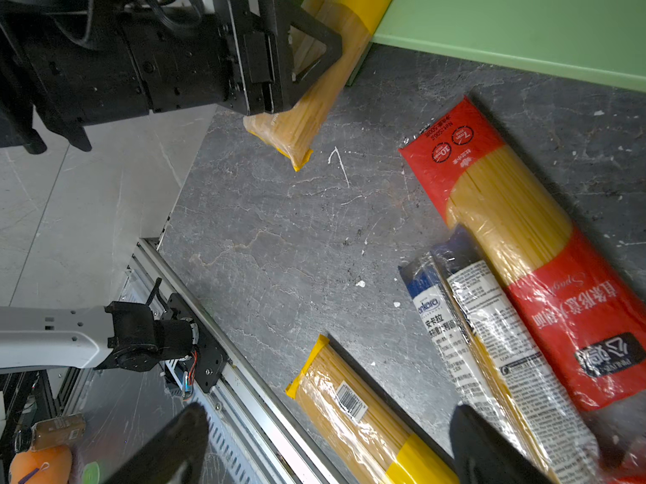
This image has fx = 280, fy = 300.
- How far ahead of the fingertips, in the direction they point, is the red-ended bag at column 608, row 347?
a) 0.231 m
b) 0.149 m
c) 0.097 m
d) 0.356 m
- c
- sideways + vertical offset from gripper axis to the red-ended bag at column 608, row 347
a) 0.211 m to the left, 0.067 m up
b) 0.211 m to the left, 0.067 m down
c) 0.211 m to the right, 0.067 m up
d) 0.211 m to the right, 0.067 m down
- d
